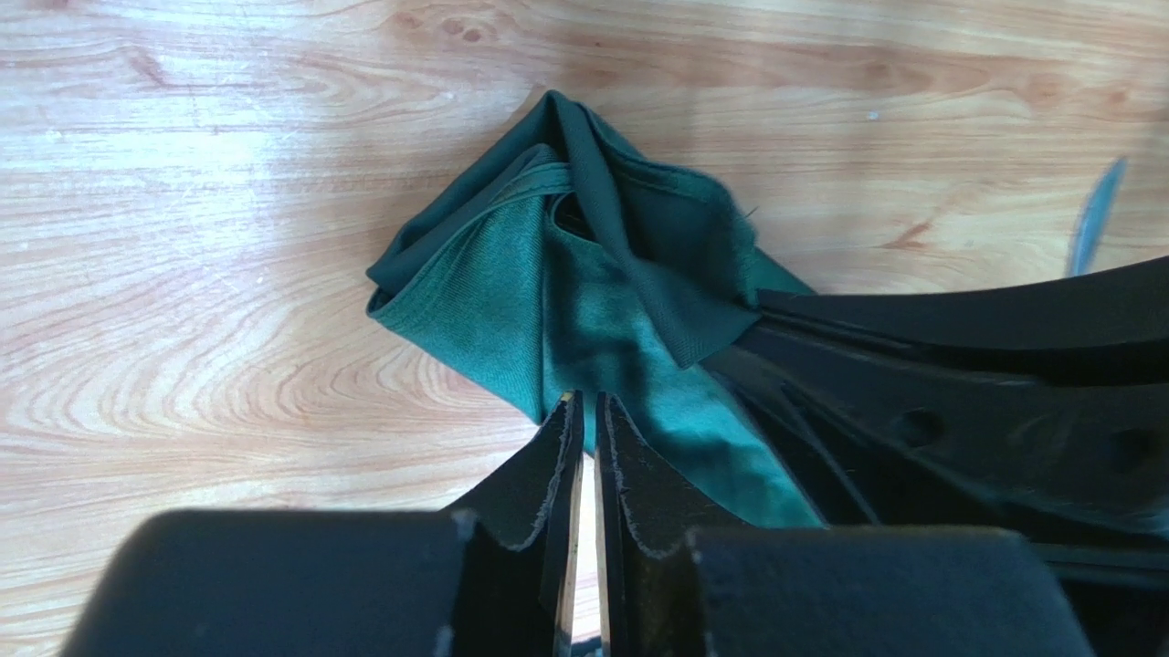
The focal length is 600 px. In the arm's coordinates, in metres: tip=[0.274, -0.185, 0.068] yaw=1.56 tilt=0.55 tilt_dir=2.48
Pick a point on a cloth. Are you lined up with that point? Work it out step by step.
Cloth: at (573, 272)
Where the gripper would land: (549, 348)
Gap right in the image: about 0.009 m
Gap up in the image: about 0.023 m
Image right, in the arm's axes = (cos(yaw), sin(yaw)) = (cos(1.56), sin(1.56)) = (0.011, 1.000)
Image up, in the arm's axes = (-sin(yaw), cos(yaw)) = (-1.000, 0.011)
Move = gap right * image right + gap up * image up = 0.009 * (0.011, 1.000) + 0.023 * (-1.000, 0.011) = (-0.023, 0.009) m
Goal = tip + move = (0.274, -0.185) + (-0.023, 0.009) = (0.251, -0.176) m
Length of the move = sqrt((-0.023)^2 + 0.009^2) = 0.025 m
Lined up (within 0.02 m)? 0.025 >= 0.02, so no
